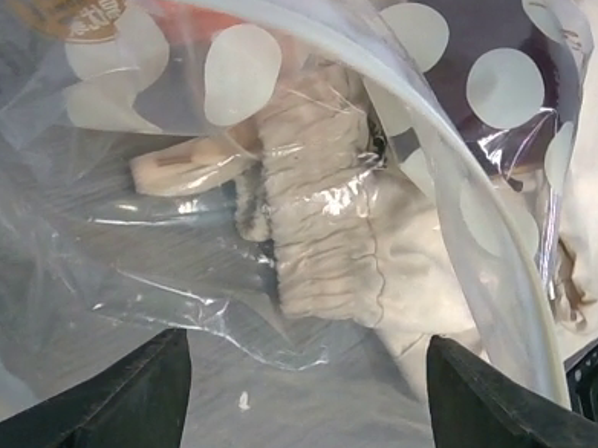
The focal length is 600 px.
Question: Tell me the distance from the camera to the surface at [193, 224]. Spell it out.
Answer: Twenty-six centimetres.

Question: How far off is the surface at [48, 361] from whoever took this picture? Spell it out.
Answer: Twenty-two centimetres.

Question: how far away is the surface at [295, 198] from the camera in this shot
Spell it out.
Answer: Twenty-five centimetres.

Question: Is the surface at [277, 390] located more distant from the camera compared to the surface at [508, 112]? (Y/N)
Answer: Y.

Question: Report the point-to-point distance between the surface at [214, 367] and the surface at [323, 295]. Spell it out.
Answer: Six centimetres.

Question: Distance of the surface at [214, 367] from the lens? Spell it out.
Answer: Twenty-six centimetres.

